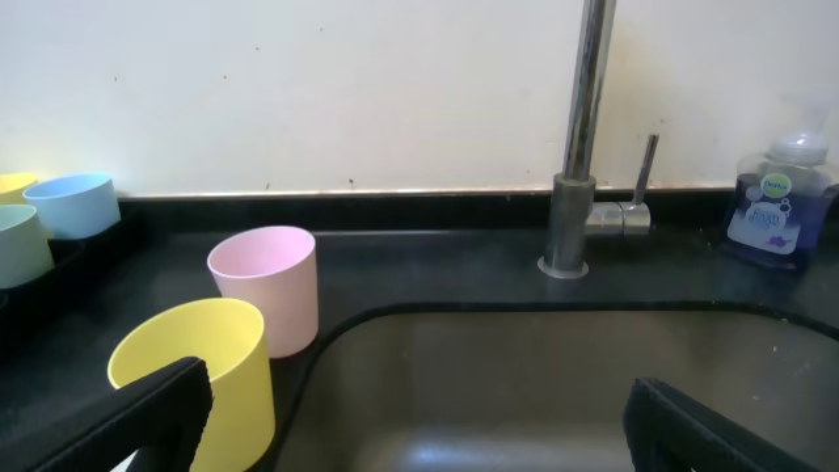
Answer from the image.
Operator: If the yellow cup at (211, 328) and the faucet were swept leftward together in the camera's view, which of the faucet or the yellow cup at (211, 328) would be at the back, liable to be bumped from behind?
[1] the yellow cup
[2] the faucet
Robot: [2]
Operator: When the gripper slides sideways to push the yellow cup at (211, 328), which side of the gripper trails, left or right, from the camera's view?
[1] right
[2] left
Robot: [1]
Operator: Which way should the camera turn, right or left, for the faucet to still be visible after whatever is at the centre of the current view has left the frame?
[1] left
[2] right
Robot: [2]
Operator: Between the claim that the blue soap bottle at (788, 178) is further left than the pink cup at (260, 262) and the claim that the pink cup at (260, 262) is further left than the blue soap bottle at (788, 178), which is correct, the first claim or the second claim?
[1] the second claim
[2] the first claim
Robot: [1]
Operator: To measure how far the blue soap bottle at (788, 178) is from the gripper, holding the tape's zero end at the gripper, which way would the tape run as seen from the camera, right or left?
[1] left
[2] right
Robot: [2]
